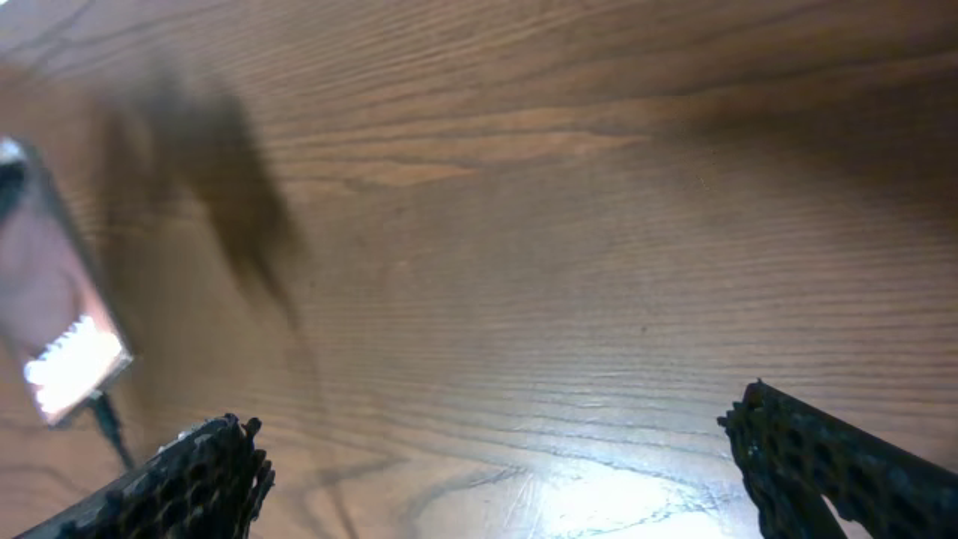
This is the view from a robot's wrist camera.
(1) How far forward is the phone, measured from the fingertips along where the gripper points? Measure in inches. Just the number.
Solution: 6.4
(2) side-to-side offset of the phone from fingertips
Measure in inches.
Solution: left 9.4
